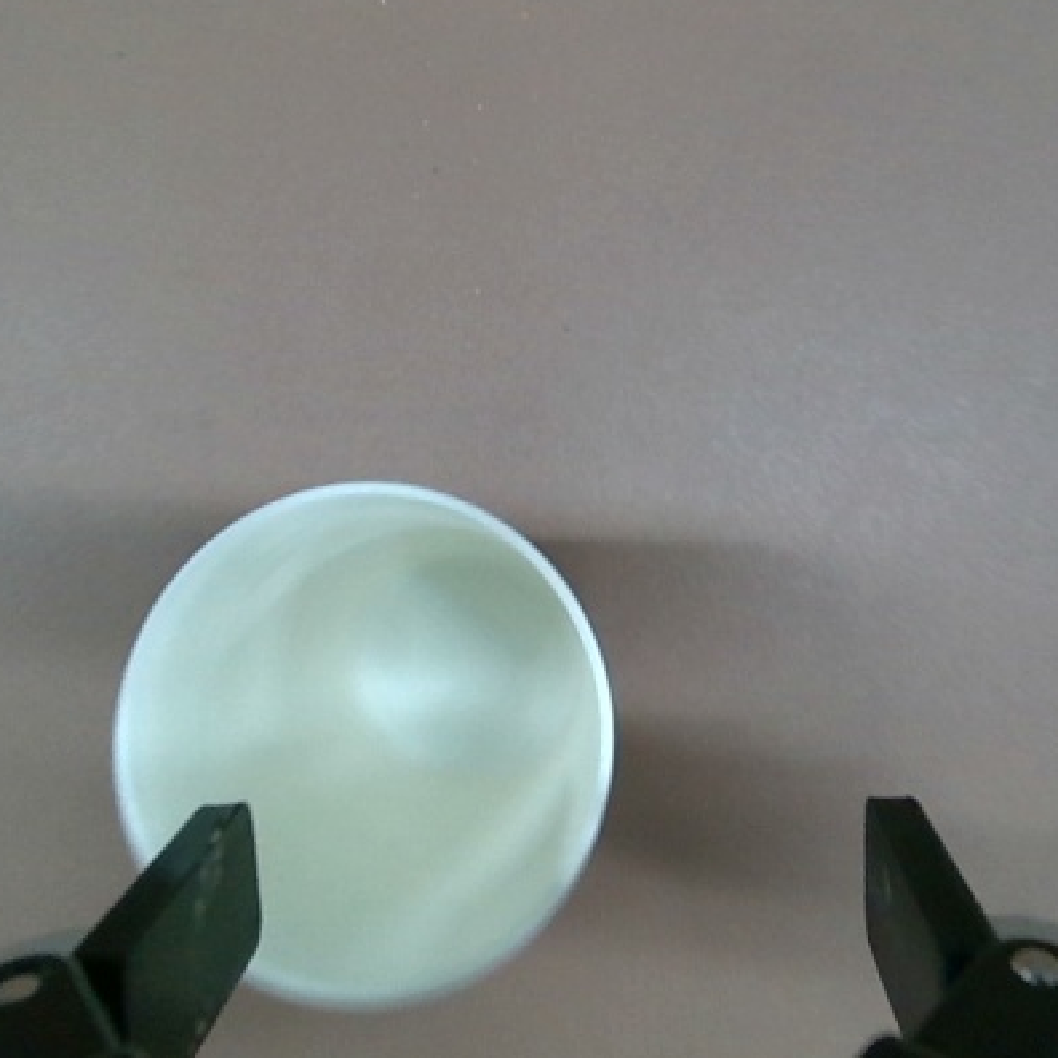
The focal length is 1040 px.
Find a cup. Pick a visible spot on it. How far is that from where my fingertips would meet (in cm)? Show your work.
Where the fingertips would meet: pixel (560, 816), depth ~ 16.4 cm
Cup: pixel (370, 663), depth ~ 22.8 cm
Forward = object depth - fingertip depth = 22.8 - 16.4 = 6.4 cm
Right of the fingertips ~ -4.6 cm
Down from the fingertips ~ -1.0 cm
Straight-line distance = sqrt(forward**2 + right**2 + down**2) = sqrt(6.4**2 + (-4.6)**2 + (-1.0)**2) = 7.9 cm
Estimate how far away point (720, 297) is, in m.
0.238
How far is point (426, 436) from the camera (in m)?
0.239
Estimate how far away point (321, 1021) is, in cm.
23.1
